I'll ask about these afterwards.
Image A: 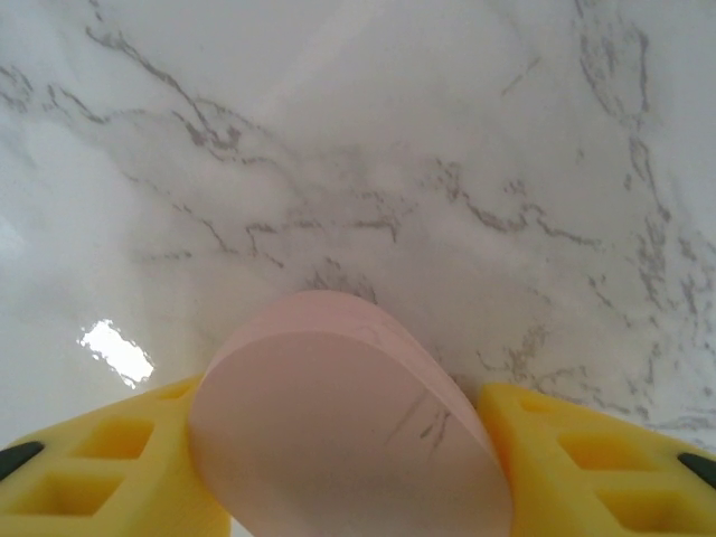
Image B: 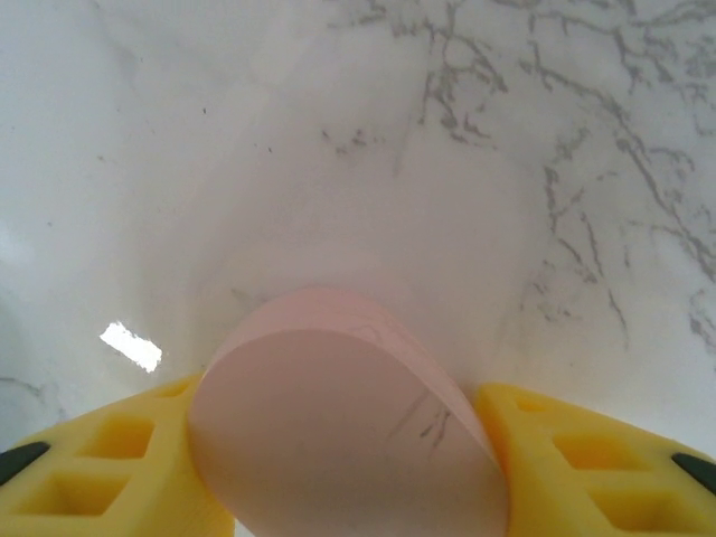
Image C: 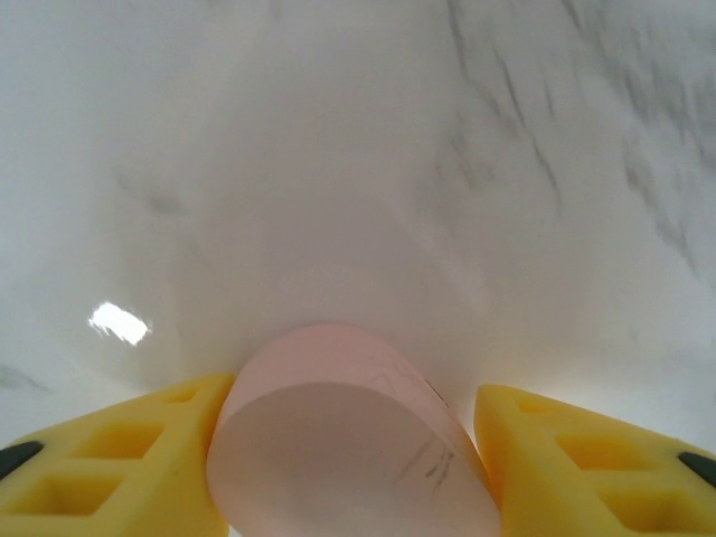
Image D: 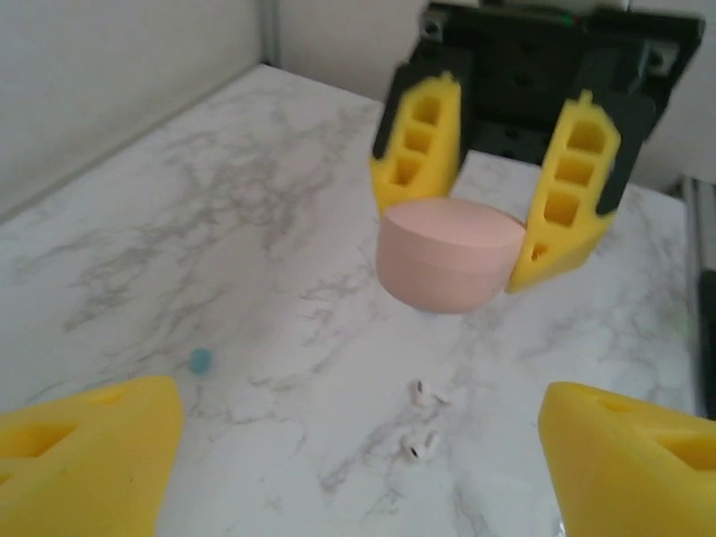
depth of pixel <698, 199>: 62 cm.
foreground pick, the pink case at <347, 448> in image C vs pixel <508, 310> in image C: The pink case at <347, 448> in image C.
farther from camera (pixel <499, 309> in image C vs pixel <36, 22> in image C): Pixel <499, 309> in image C.
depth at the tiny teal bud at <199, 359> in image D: 37 cm.
